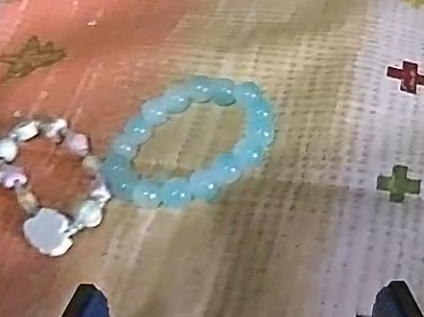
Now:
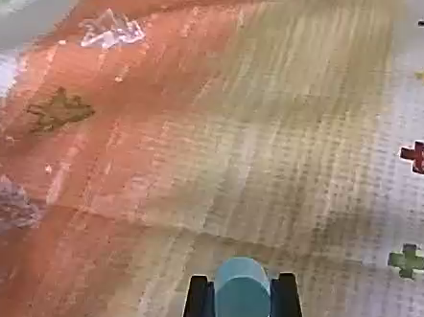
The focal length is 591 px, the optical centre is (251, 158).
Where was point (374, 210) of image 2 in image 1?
[359, 129]
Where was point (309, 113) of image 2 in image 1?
[288, 40]
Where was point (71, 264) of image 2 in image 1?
[36, 207]
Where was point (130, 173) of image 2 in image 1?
[103, 113]
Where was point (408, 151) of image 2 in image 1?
[395, 70]
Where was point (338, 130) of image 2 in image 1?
[319, 55]
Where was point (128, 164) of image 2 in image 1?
[98, 102]
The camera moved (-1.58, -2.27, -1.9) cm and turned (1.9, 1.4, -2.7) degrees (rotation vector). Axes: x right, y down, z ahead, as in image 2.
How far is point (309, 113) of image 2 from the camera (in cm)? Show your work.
Match in image 1: (288, 40)
Lens distortion: small
Without the rotation = (288, 40) rotated by (-1.9, -1.4, 2.7) degrees = (278, 62)
Parallax in y = 62 - 113 = -51 px
Pixels from centre = 62 - 158 = -96 px
Depth = (focal length * move down - pixels from centre * move ahead) / parallax = (591 * (-2.27) - (-96) * (-1.9)) / (-51) = (-1341.57 - 182.4) / (-51) = -1523.97 / (-51) = 29.9 cm
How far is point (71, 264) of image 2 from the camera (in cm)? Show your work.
Match in image 1: (36, 207)
Lens distortion: too large to triangulate
Depth ~ 24.3 cm
